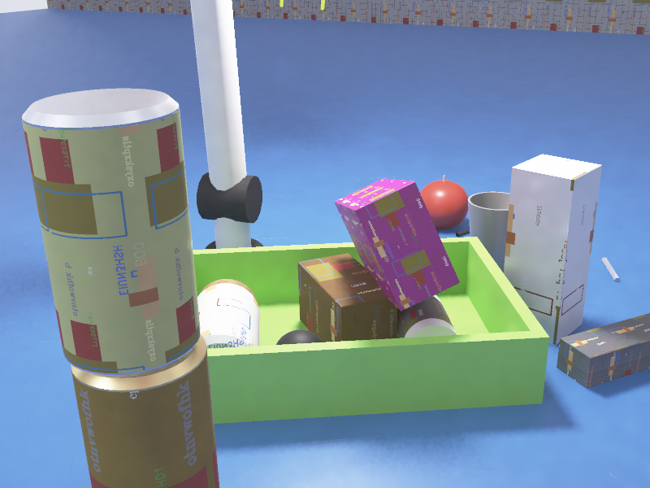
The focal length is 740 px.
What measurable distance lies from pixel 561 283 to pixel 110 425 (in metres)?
0.583

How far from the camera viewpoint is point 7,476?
0.647 metres

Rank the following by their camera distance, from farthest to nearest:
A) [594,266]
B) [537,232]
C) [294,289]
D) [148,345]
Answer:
1. [594,266]
2. [294,289]
3. [537,232]
4. [148,345]

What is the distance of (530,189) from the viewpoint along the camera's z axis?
79.6 centimetres

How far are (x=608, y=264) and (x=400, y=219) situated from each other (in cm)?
45.4

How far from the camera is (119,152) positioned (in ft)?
0.979

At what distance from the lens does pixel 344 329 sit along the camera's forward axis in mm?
771

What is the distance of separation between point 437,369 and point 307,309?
20.6 centimetres

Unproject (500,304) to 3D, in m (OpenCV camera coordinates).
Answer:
(0.192, 0.067, 0.811)

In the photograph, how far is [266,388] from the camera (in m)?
0.701

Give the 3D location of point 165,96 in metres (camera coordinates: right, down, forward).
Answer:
(-0.071, -0.065, 0.327)

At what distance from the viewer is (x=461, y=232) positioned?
1145 millimetres

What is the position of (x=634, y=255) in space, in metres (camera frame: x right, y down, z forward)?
(0.447, 0.017, 1.064)

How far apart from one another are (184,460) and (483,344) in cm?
40.4

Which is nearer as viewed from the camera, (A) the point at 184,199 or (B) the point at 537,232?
(A) the point at 184,199

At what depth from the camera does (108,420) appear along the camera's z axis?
34.6 cm

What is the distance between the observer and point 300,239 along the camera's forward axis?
1.147m

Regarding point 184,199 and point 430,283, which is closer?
point 184,199

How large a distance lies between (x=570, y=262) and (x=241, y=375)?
0.379m

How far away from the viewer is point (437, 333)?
0.762 metres

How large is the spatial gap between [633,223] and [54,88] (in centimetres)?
190.5

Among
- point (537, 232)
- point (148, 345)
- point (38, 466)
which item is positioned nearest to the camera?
point (148, 345)

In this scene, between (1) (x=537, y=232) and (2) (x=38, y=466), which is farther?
(1) (x=537, y=232)
